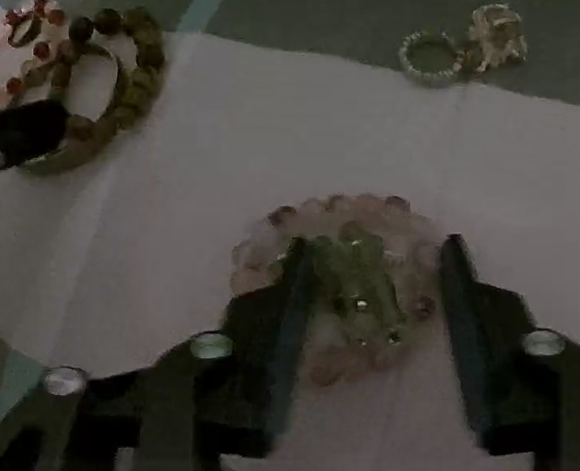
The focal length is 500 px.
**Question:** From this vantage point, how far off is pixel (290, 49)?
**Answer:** Around 6.6 inches

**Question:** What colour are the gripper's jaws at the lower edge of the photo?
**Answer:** Black or very dark

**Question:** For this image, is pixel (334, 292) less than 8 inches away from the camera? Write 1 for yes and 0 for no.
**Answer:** 1

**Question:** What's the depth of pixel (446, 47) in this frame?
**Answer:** Around 6.0 inches

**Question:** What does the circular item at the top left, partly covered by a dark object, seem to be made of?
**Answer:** Rounded beads

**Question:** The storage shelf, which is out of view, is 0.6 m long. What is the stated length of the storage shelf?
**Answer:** The storage shelf is stated to be 0.6 m long.

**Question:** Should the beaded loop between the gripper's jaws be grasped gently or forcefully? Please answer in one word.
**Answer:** Gently

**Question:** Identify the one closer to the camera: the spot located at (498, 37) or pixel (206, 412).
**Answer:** Pixel (206, 412)

